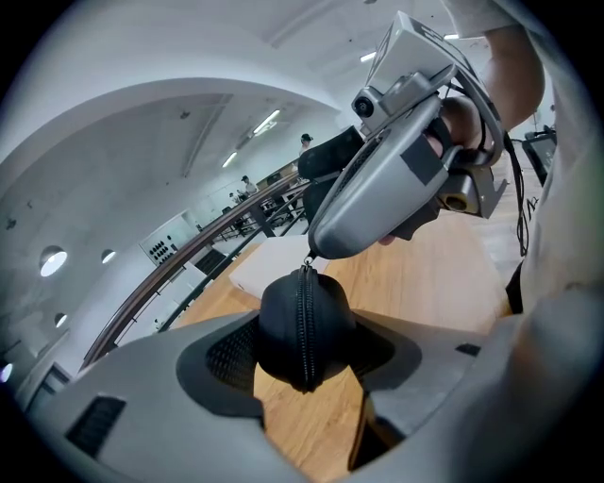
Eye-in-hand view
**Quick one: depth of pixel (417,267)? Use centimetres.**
Pixel (417,267) sits about 25.1 centimetres away.

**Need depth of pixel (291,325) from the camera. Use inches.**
Close to 3.2 inches.

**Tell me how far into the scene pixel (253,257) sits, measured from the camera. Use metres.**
0.523 metres from the camera.

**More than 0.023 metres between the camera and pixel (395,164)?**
Yes.

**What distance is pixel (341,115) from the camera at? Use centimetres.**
It's 313.8 centimetres away.

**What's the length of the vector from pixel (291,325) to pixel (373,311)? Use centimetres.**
Approximately 22.0 centimetres.

